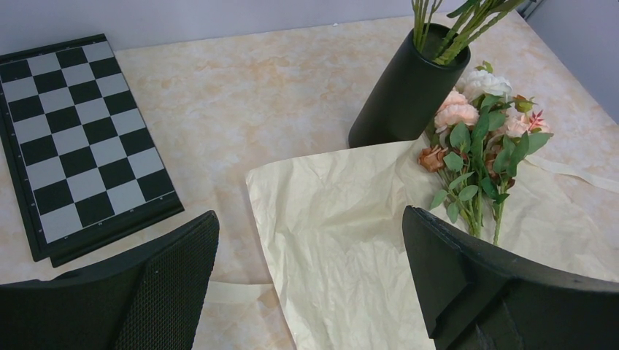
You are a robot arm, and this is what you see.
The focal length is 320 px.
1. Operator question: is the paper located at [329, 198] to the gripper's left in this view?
No
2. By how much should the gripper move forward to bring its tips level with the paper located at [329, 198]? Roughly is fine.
Approximately 15 cm
